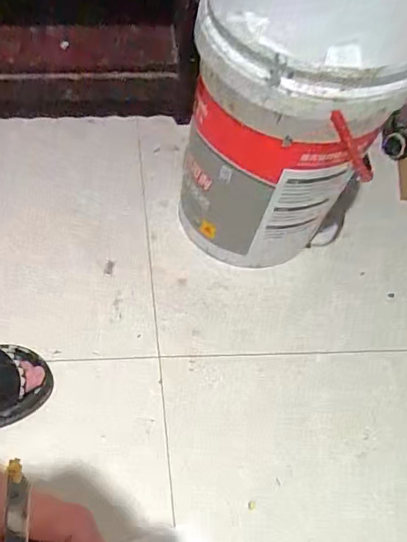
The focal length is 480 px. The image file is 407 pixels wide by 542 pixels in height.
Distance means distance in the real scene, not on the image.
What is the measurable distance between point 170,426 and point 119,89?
29.36 inches

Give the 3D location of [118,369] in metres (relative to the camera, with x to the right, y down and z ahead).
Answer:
(-0.145, 0.168, 0.784)

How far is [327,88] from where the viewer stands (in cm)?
67.5

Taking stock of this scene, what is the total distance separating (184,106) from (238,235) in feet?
1.25

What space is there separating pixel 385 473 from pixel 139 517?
0.40 meters

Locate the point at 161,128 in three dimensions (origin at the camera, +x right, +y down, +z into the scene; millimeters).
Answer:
(-104, -282, 1129)

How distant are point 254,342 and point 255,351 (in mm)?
17

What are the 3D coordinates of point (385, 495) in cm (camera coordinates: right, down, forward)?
(28.3, 35.5, 74.4)

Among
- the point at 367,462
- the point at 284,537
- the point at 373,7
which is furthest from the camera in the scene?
the point at 373,7

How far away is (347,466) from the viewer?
30.06 inches

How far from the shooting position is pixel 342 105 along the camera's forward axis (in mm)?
700

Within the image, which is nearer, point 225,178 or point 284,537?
point 284,537

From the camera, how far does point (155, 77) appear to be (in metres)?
1.09

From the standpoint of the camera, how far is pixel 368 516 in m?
0.72

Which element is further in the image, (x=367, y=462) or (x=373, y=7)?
(x=373, y=7)

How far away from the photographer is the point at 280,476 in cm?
73.0

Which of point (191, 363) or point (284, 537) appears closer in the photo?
point (284, 537)

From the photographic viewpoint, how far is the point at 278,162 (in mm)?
778

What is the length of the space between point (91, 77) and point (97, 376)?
26.20 inches

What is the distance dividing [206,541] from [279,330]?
0.39 m

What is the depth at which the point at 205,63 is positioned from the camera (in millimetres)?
772

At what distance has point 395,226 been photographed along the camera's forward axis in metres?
1.11

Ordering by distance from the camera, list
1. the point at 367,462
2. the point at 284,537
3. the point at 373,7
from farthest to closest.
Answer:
the point at 373,7
the point at 367,462
the point at 284,537
